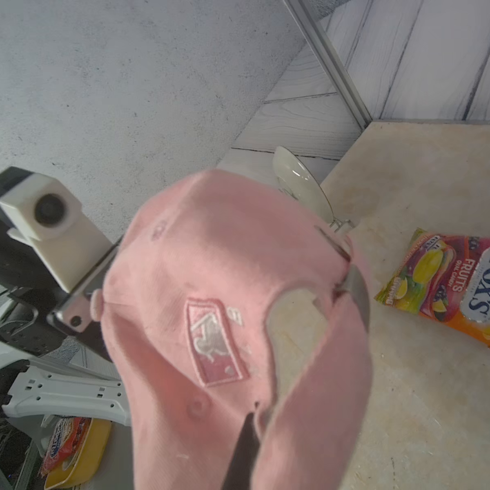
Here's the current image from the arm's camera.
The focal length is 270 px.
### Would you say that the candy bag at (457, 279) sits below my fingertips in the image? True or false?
False.

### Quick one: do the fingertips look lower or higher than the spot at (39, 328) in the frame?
In the frame, the fingertips appear lower than the spot at (39, 328).

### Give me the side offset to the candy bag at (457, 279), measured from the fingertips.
Roughly 0.243 metres to the right.

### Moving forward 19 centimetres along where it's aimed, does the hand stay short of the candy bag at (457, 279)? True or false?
true

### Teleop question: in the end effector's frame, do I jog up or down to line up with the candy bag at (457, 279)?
Go down.

